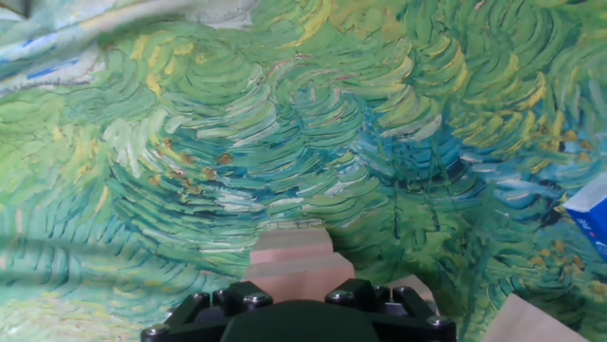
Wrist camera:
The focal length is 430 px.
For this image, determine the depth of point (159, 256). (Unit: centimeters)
Somewhere near 41.0 centimeters.

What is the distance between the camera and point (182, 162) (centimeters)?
Estimated at 41.3 centimeters.

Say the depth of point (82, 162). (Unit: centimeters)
I'd estimate 41.2 centimeters.

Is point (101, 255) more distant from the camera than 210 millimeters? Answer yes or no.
Yes

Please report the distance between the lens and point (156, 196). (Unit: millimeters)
Depth: 412 millimeters.

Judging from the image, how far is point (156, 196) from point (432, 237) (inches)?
They're about 10.5 inches apart.

